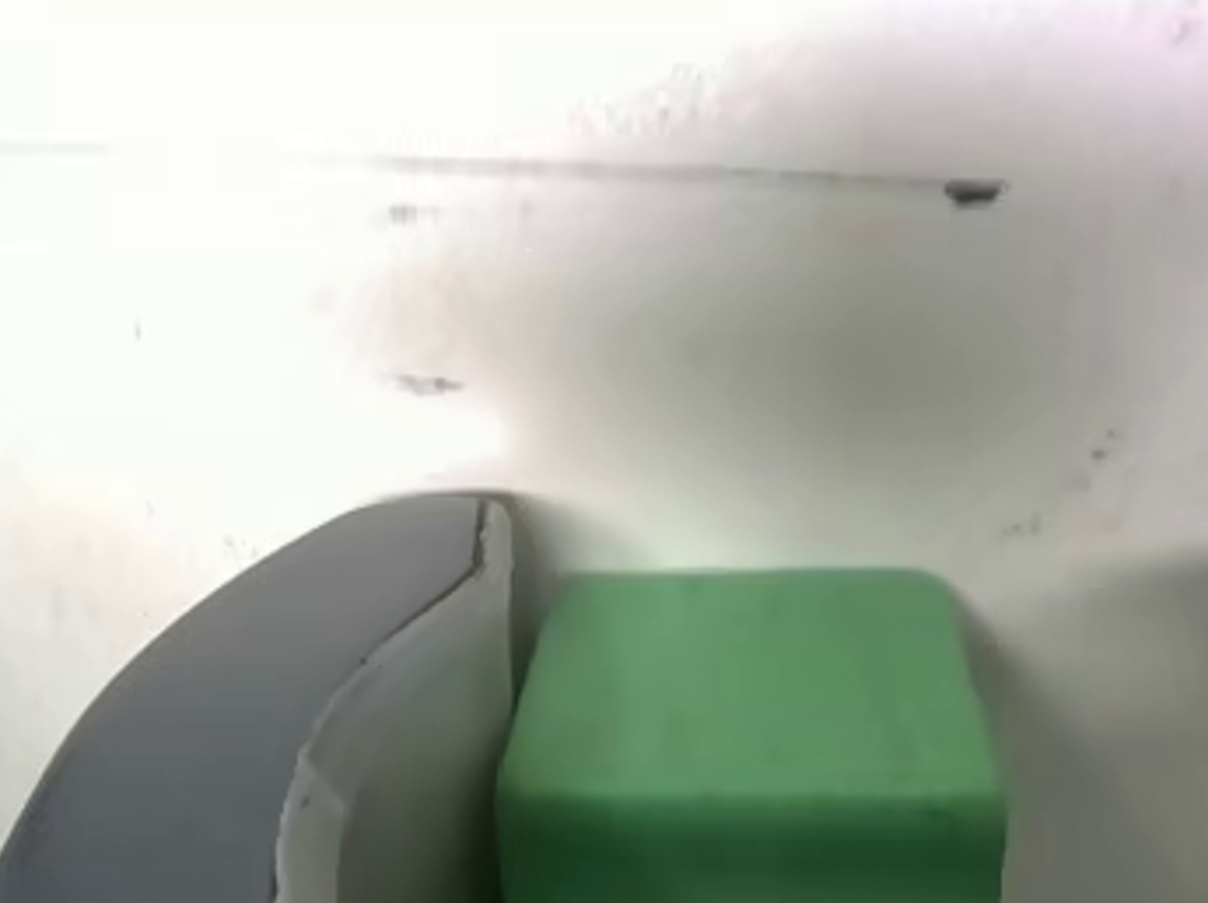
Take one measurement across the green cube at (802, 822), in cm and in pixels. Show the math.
Actual span ~ 4.0 cm
Edge pixels: (498, 822), (1006, 822)
Span in pixels = 1006 - 498 = 508 px
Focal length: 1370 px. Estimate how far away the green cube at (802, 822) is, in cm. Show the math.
Distance = focal length * actual span / span in pixels = 1370 * 4.0 / 508 = 10.8 cm
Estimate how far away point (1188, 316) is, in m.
0.12
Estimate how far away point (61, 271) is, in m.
0.14
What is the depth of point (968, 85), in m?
0.12
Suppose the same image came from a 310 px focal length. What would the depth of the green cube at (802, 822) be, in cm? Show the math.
Distance = focal length * actual span / span in pixels = 310 * 4.0 / 508 = 2.4 cm
